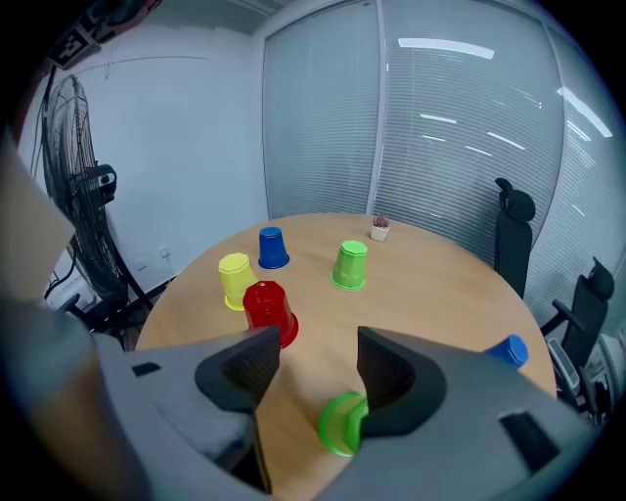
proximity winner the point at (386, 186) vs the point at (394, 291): point at (394, 291)
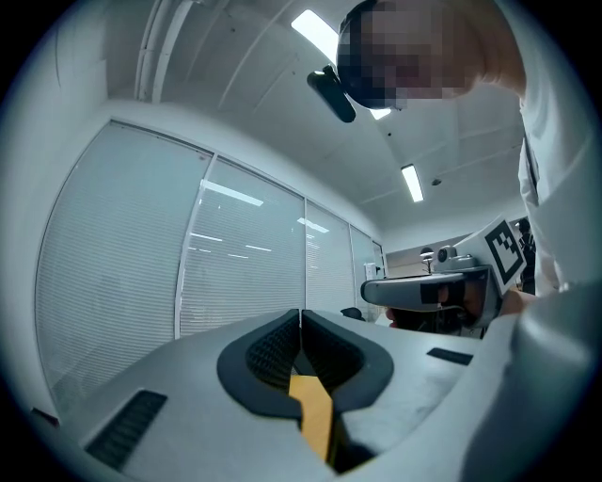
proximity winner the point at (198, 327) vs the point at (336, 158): point at (198, 327)
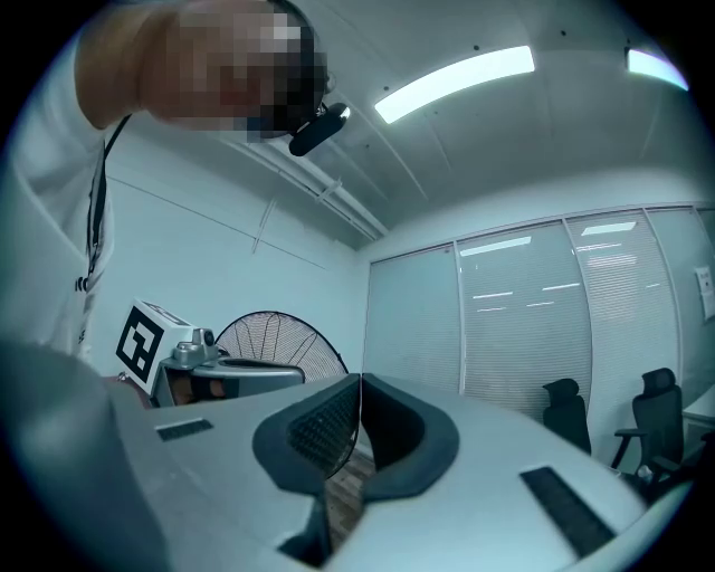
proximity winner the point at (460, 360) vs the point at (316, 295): point at (460, 360)
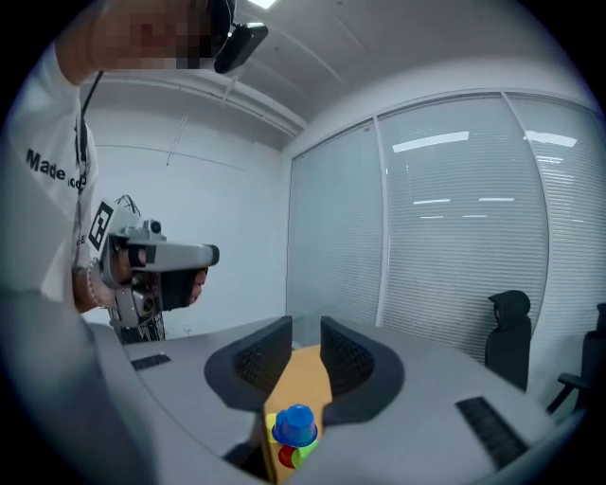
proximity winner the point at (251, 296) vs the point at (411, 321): point at (411, 321)
